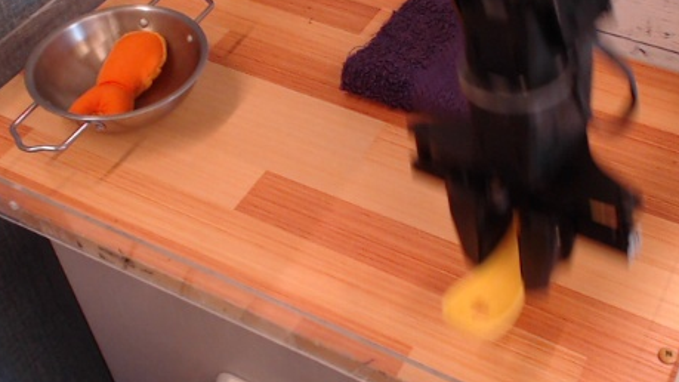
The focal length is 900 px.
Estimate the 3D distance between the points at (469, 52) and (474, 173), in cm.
6.8
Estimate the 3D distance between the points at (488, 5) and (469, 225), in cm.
11.2
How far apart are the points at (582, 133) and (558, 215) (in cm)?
3.6
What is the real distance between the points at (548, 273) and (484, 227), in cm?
3.5
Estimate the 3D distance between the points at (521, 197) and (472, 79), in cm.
6.5
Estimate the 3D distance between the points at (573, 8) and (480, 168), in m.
0.083
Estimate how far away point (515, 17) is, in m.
0.294
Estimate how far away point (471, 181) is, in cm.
36.8
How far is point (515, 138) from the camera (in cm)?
33.0
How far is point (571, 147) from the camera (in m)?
0.355
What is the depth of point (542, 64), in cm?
30.9
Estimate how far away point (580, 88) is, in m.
0.344
